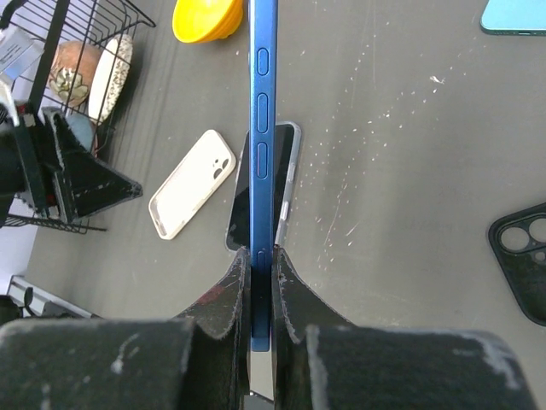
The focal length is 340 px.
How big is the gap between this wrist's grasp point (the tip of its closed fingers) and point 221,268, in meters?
0.25

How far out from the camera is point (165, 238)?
0.46 m

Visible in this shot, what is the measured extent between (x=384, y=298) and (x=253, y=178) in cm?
21.8

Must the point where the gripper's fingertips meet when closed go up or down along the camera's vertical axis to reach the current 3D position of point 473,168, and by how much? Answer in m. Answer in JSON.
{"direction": "up", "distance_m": 0.051}

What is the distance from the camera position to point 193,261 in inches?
16.56

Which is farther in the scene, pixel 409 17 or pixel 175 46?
pixel 175 46

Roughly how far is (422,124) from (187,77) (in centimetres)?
37.0

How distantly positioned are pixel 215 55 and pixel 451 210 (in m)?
0.39

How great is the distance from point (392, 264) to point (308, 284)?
83 mm

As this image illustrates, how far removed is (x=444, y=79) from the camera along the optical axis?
28.9cm

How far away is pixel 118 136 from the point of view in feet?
1.97

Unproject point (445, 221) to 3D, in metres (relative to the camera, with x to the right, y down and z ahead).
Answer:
(0.138, 0.011, 0.265)

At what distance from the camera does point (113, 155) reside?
1.955ft

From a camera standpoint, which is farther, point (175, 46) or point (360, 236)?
point (175, 46)

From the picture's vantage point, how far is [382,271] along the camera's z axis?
0.937ft

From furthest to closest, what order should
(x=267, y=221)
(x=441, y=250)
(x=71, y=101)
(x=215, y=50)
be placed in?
(x=71, y=101), (x=215, y=50), (x=441, y=250), (x=267, y=221)

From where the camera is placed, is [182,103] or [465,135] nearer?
[465,135]

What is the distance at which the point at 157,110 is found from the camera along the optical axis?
54.5 cm

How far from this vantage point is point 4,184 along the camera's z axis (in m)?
0.28

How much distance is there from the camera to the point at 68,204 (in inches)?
11.67

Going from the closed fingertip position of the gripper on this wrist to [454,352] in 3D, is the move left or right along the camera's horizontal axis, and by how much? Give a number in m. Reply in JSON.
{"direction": "right", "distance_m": 0.021}

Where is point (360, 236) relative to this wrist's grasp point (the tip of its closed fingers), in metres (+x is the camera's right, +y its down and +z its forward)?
(0.083, 0.006, 0.155)

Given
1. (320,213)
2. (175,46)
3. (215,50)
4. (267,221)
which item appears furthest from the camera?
(175,46)

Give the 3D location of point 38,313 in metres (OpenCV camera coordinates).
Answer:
(-0.438, 0.198, 0.618)

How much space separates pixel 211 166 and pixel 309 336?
41.8 centimetres

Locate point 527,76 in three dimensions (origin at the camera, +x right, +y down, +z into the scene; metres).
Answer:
(0.196, -0.101, 0.254)

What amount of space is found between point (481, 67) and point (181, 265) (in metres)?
0.38
